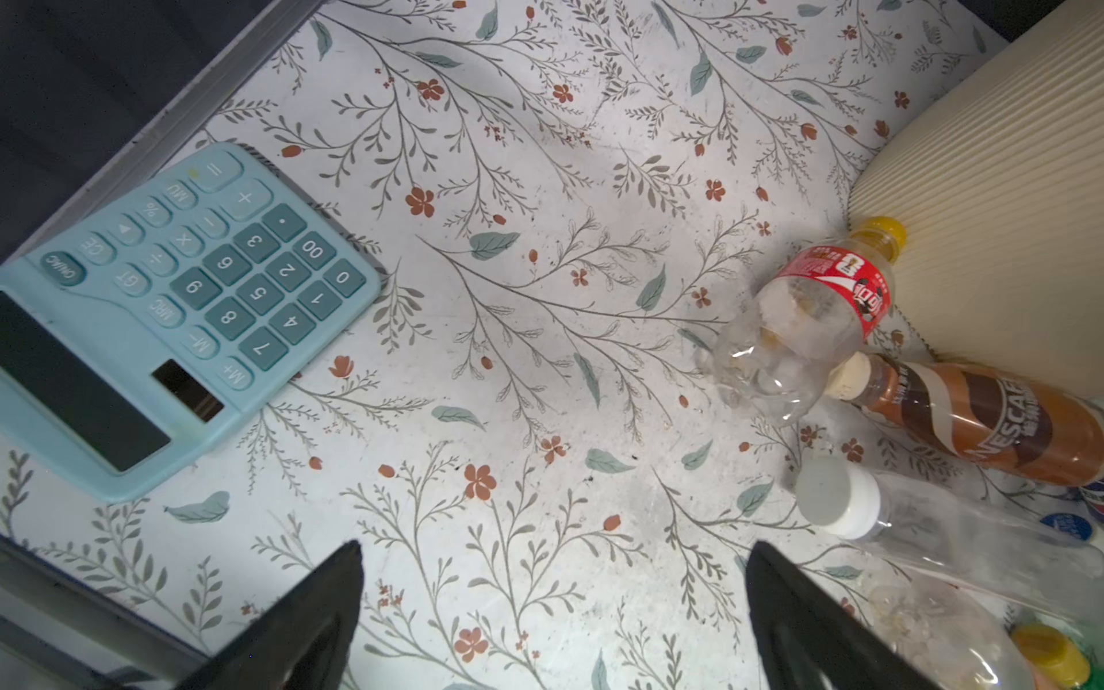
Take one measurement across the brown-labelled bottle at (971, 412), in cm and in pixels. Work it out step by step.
True size ≈ 5.5 cm
Edges: (959, 457), (984, 367)
Size in pixels = √((984 - 959)² + (457 - 367)²) = 93 px
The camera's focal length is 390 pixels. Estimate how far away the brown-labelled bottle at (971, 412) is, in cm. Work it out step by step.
Depth = focal length × true size / size in pixels = 390 × 5.5 / 93 = 23.1 cm
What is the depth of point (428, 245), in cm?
23.9
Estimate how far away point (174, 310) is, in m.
0.186
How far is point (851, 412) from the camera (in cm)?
27.4
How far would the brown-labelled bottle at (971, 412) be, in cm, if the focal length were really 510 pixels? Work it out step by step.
Depth = focal length × true size / size in pixels = 510 × 5.5 / 93 = 30.2 cm
